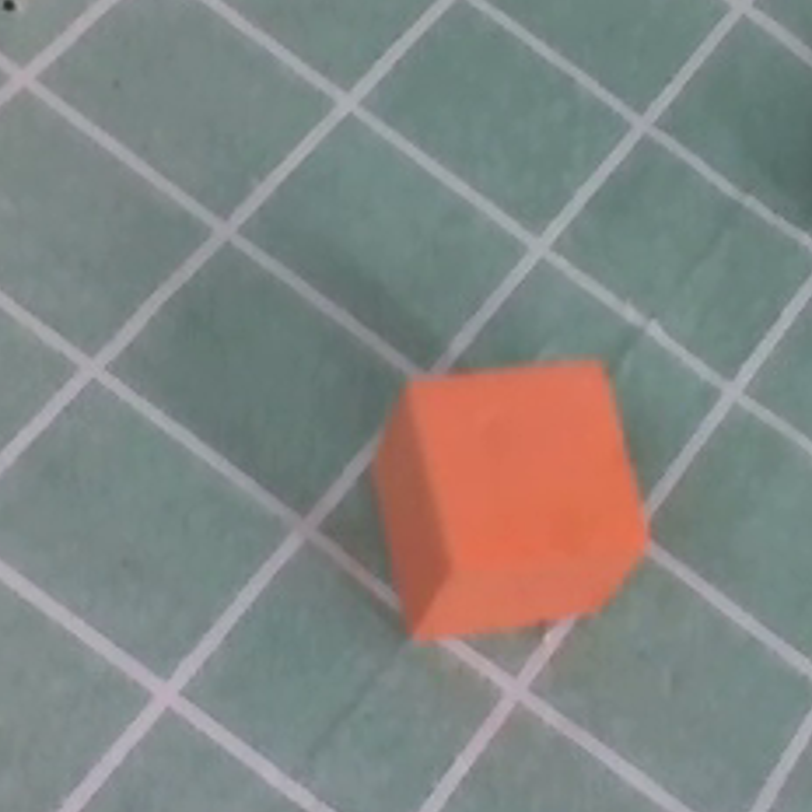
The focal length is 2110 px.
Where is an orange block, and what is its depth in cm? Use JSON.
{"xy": [509, 481], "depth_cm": 36.3}
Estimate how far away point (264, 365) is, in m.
0.401
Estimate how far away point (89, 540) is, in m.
0.377
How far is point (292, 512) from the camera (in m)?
0.390
